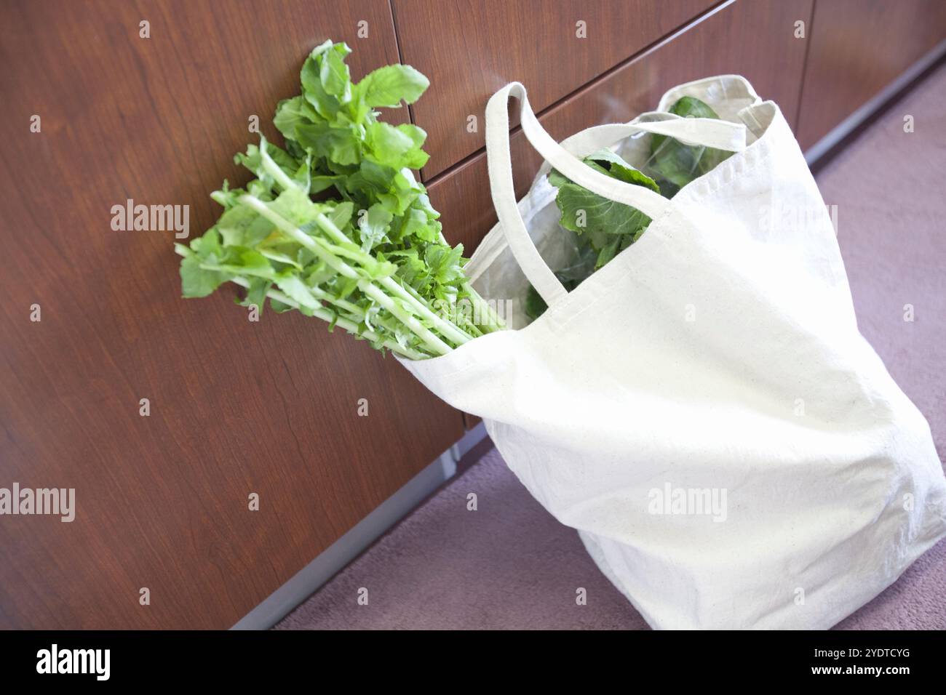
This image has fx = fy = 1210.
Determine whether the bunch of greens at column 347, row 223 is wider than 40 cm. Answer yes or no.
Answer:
no
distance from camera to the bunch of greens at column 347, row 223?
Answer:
92.7 cm
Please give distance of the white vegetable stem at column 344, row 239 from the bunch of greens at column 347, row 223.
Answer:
3.6 cm
